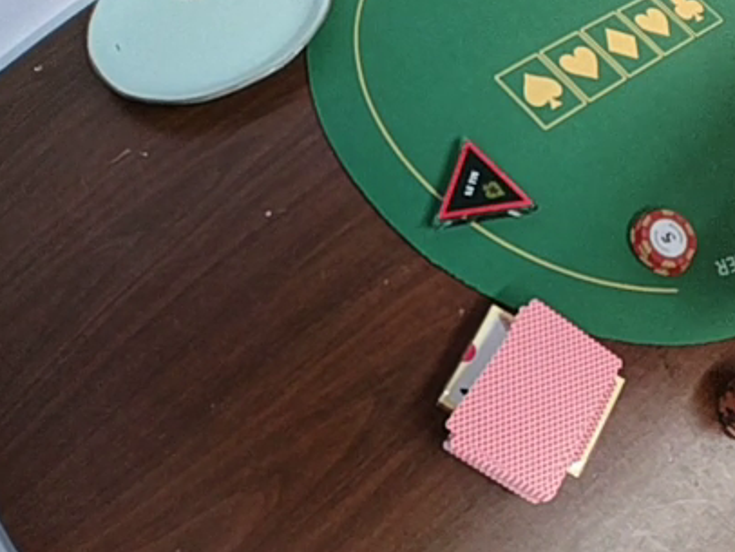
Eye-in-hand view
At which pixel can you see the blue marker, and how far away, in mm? I don't see a blue marker.
